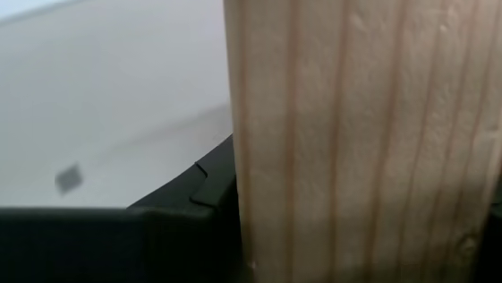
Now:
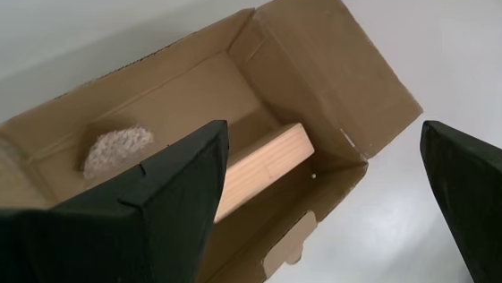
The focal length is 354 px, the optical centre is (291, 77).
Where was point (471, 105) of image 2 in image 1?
out of view
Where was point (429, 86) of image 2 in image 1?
out of view
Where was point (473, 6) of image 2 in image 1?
out of view
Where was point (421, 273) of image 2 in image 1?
out of view
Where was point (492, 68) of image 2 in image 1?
out of view
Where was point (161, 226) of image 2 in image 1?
on the gripper
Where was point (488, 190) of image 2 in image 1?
on the gripper
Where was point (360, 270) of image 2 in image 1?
out of view
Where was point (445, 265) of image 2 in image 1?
out of view
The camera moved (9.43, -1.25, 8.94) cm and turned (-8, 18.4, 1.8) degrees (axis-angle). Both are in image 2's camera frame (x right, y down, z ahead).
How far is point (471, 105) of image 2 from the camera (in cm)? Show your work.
Same point in image 1: out of view, so can't triangulate
Depth ≈ 62.7 cm
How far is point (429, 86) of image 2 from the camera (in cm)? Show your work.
Same point in image 1: out of view, so can't triangulate
Depth ≈ 59.5 cm
